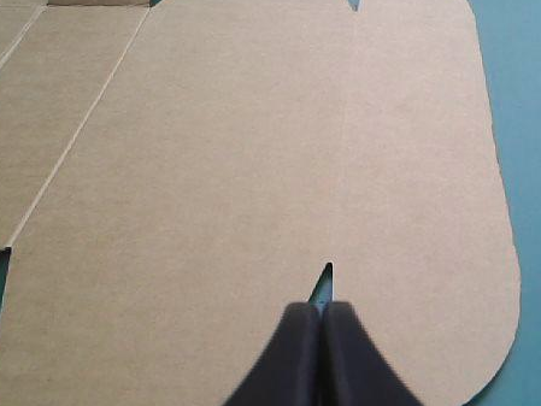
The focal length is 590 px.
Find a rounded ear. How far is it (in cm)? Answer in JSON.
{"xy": [431, 166], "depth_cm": 35.4}
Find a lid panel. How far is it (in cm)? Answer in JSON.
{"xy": [224, 166], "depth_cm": 35.3}
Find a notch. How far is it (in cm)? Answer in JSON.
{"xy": [327, 274], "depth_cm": 30.7}
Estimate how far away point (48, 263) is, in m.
0.31
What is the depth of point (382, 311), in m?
0.29
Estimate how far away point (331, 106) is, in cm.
39.2
